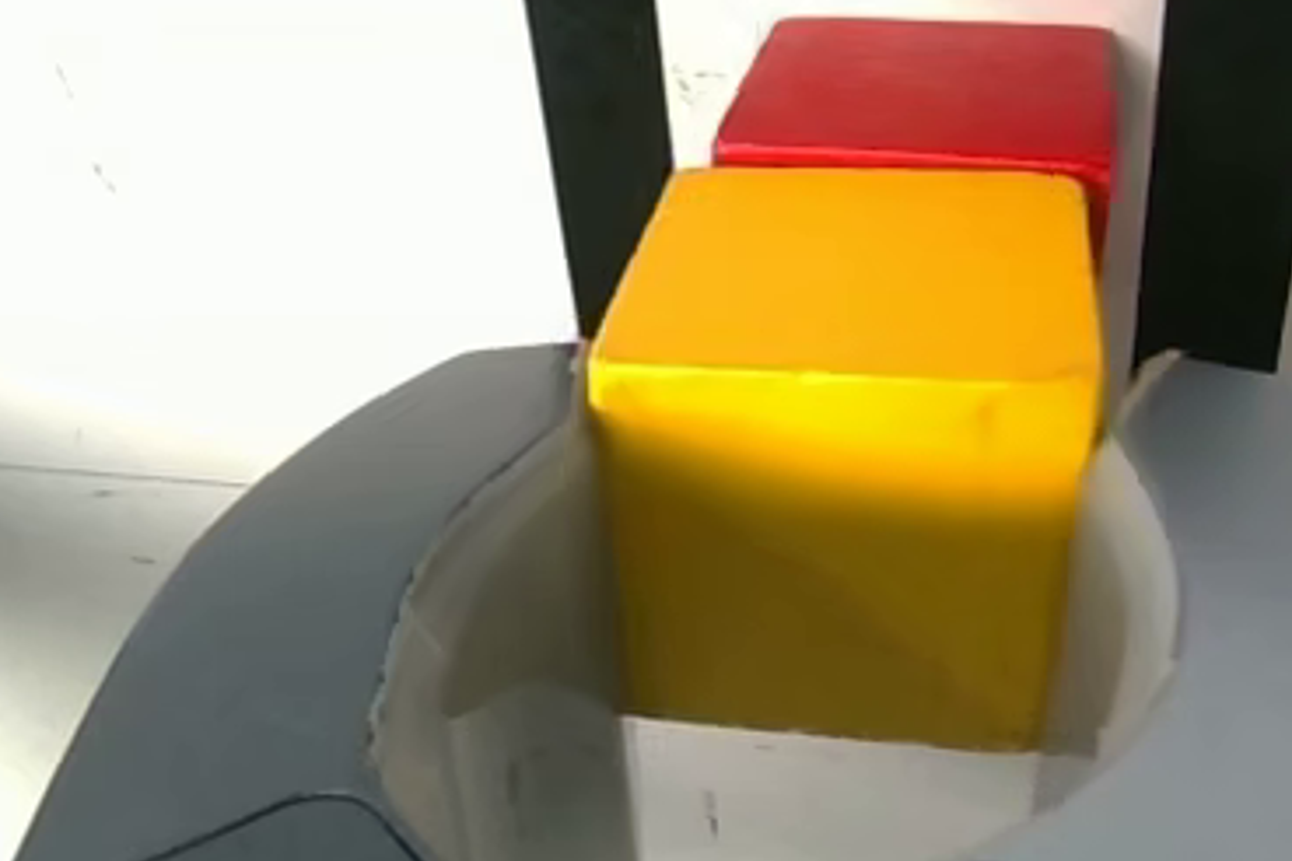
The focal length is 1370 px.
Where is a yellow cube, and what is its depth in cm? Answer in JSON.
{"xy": [842, 358], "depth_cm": 10.3}
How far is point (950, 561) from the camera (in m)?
0.106
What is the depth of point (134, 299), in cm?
23.2
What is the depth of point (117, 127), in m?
0.212
